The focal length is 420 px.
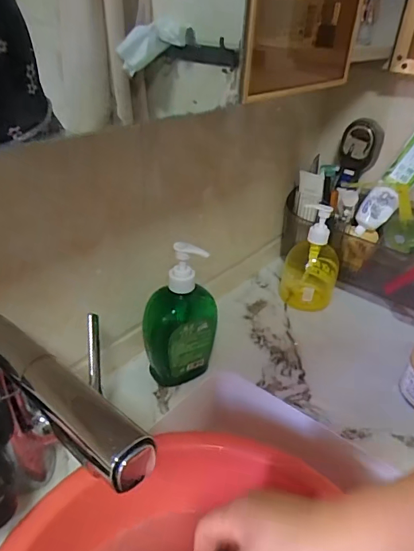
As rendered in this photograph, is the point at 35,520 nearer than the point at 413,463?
Yes

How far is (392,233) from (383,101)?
211mm

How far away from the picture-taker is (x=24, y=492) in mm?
407

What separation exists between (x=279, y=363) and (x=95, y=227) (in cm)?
31.3

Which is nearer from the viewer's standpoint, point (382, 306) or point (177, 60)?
point (382, 306)

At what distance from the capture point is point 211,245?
2.023ft

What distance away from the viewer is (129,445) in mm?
223

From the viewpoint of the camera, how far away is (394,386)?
0.675m

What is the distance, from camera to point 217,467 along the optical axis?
45.6cm

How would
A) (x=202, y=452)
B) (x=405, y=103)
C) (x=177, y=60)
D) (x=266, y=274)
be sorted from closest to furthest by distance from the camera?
(x=202, y=452) → (x=405, y=103) → (x=266, y=274) → (x=177, y=60)

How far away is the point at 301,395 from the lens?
53.7cm

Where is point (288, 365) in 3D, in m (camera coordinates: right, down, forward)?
(0.112, 0.123, 0.583)

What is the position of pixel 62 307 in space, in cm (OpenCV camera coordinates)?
(-15.2, 3.4, 44.7)

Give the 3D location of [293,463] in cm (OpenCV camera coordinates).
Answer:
(9.1, 19.8, 44.5)

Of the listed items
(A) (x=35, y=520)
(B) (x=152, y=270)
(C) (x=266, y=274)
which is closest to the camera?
(A) (x=35, y=520)

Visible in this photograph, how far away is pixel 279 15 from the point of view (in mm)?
418

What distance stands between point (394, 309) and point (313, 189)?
238mm

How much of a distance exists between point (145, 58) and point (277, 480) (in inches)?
32.93

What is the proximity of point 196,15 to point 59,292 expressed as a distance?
2.440 ft

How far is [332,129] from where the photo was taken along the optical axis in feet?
2.386

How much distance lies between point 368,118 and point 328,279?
27.2cm

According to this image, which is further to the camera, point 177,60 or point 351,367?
point 177,60

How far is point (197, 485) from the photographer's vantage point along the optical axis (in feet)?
1.486
